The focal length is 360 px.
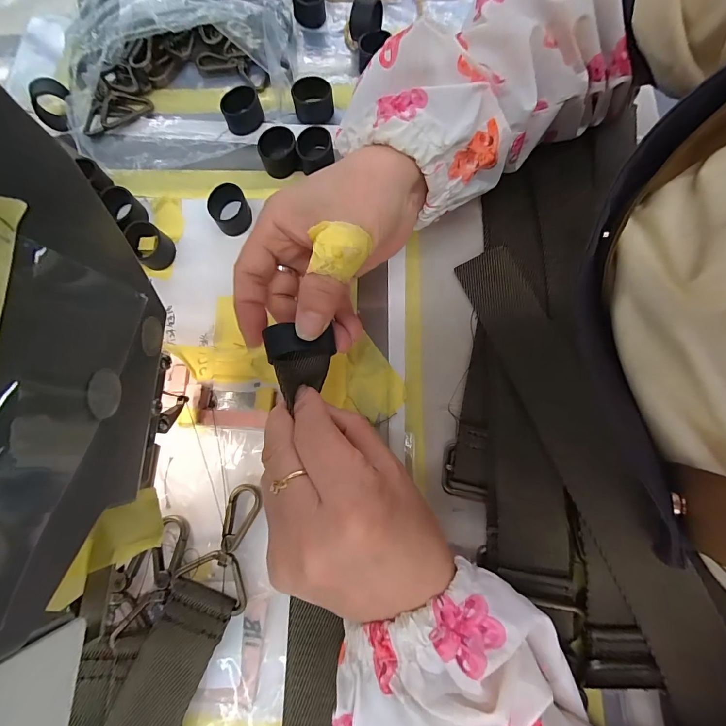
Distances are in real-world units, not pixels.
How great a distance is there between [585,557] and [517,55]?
0.263m

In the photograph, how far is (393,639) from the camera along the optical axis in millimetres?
140

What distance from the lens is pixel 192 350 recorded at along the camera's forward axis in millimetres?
240

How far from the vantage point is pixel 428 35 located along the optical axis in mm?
170

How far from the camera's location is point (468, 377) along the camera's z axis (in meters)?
0.224

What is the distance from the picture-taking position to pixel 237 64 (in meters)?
0.295

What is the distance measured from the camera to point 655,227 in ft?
0.597

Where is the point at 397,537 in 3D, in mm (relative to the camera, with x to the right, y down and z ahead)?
(13, 65, 131)

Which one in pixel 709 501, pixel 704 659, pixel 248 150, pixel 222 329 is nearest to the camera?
pixel 709 501

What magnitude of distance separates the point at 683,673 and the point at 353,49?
456 mm

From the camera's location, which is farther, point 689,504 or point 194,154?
point 194,154

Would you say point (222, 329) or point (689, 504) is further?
point (222, 329)

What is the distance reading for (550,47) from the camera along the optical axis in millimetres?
191

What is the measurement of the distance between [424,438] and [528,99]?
0.648 ft

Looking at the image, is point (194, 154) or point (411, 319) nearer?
point (411, 319)

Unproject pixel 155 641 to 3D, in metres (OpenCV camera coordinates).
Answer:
(-0.107, 0.144, 0.183)

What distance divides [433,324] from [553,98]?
0.471ft

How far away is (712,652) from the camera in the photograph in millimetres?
162

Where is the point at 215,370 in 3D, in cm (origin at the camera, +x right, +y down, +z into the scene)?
(-9.7, 0.5, 23.4)

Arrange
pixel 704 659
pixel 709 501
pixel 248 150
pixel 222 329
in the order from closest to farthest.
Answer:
1. pixel 709 501
2. pixel 704 659
3. pixel 222 329
4. pixel 248 150

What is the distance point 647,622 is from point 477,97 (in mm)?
265

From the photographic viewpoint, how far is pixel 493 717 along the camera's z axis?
0.405 feet

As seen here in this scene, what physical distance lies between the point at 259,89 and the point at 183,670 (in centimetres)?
39.9
